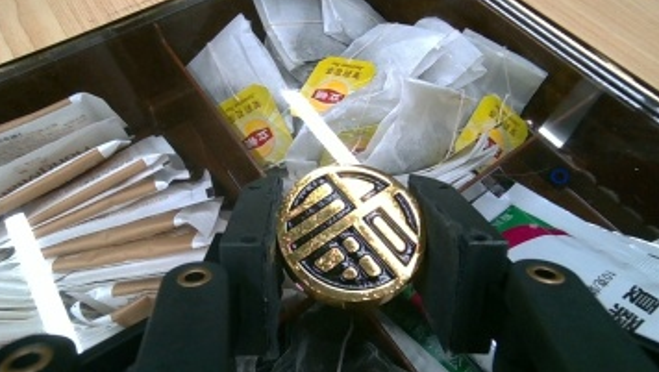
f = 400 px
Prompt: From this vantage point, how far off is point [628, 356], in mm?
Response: roughly 53 millimetres

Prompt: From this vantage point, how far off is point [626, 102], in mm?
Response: roughly 151 millimetres

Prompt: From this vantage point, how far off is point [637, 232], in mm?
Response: roughly 172 millimetres

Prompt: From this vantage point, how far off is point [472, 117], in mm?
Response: roughly 167 millimetres

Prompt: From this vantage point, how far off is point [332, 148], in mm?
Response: roughly 141 millimetres

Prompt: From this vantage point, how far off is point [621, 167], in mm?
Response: roughly 165 millimetres

